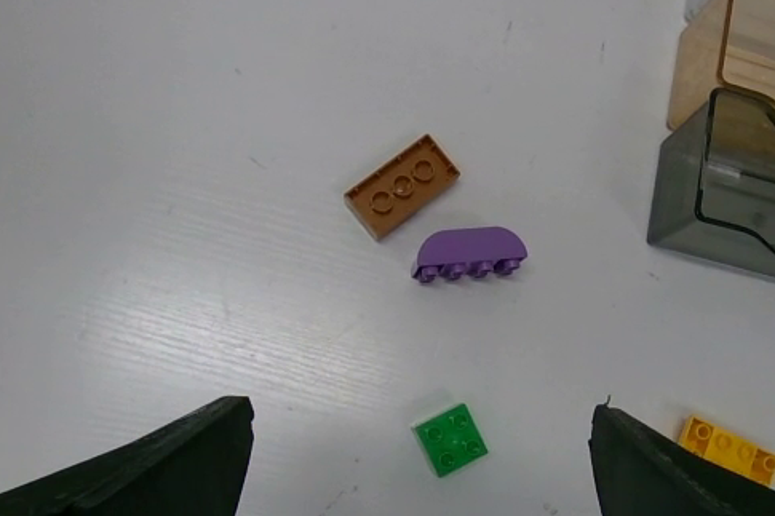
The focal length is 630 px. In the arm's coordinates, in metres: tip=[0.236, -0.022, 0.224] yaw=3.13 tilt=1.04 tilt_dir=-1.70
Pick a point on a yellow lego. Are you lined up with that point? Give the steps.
Yellow lego: at (707, 440)
Where the gripper would land, going straight down: (363, 428)
Offset right in the picture: about 0.203 m
Offset up in the picture: about -0.006 m
Picture right, in the arm's axes = (cos(yaw), sin(yaw)) = (cos(3.13), sin(3.13)) = (-1.000, 0.012)
Picture up, in the arm's axes = (-sin(yaw), cos(yaw)) = (-0.012, -1.000)
Move = offset right * picture right + offset up * picture up = 0.203 * (-1.000, 0.012) + (-0.006) * (-0.012, -1.000) = (-0.203, 0.008) m
Goal = tip + move = (0.236, -0.022) + (-0.203, 0.008) = (0.033, -0.014) m
Distance to move = sqrt((-0.203)^2 + 0.008^2) = 0.203 m
Lined up (within 0.02 m)? 0.203 >= 0.02, so no
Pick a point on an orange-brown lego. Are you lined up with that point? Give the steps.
Orange-brown lego: at (419, 173)
Where the gripper would land, going straight down: (363, 428)
Offset right in the picture: about 0.028 m
Offset up in the picture: about 0.149 m
Picture right, in the arm's axes = (cos(yaw), sin(yaw)) = (cos(3.13), sin(3.13)) = (-1.000, 0.012)
Picture up, in the arm's axes = (-sin(yaw), cos(yaw)) = (-0.012, -1.000)
Move = offset right * picture right + offset up * picture up = 0.028 * (-1.000, 0.012) + 0.149 * (-0.012, -1.000) = (-0.030, -0.149) m
Goal = tip + move = (0.236, -0.022) + (-0.030, -0.149) = (0.206, -0.171) m
Distance to move = sqrt((-0.030)^2 + (-0.149)^2) = 0.152 m
Lined up (within 0.02 m)? 0.152 >= 0.02, so no
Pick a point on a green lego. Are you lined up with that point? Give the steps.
Green lego: at (451, 440)
Where the gripper would land, going straight down: (363, 428)
Offset right in the picture: about 0.047 m
Offset up in the picture: about -0.006 m
Picture right, in the arm's axes = (cos(yaw), sin(yaw)) = (cos(3.13), sin(3.13)) = (-1.000, 0.012)
Picture up, in the arm's axes = (-sin(yaw), cos(yaw)) = (-0.012, -1.000)
Move = offset right * picture right + offset up * picture up = 0.047 * (-1.000, 0.012) + (-0.006) * (-0.012, -1.000) = (-0.047, 0.007) m
Goal = tip + move = (0.236, -0.022) + (-0.047, 0.007) = (0.189, -0.015) m
Distance to move = sqrt((-0.047)^2 + 0.007^2) = 0.048 m
Lined up (within 0.02 m)? 0.048 >= 0.02, so no
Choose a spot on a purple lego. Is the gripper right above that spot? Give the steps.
Purple lego: at (451, 253)
Where the gripper would land, going straight down: (363, 428)
Offset right in the picture: about 0.043 m
Offset up in the picture: about 0.096 m
Picture right, in the arm's axes = (cos(yaw), sin(yaw)) = (cos(3.13), sin(3.13)) = (-1.000, 0.012)
Picture up, in the arm's axes = (-sin(yaw), cos(yaw)) = (-0.012, -1.000)
Move = offset right * picture right + offset up * picture up = 0.043 * (-1.000, 0.012) + 0.096 * (-0.012, -1.000) = (-0.044, -0.095) m
Goal = tip + move = (0.236, -0.022) + (-0.044, -0.095) = (0.192, -0.117) m
Distance to move = sqrt((-0.044)^2 + (-0.095)^2) = 0.105 m
Lined up (within 0.02 m)? 0.105 >= 0.02, so no
